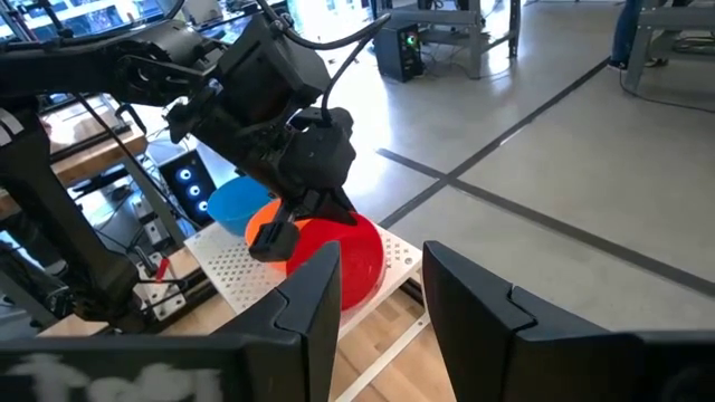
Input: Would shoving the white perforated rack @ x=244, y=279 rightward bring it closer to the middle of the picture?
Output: yes
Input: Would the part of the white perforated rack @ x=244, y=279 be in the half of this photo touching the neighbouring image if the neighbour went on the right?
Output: no
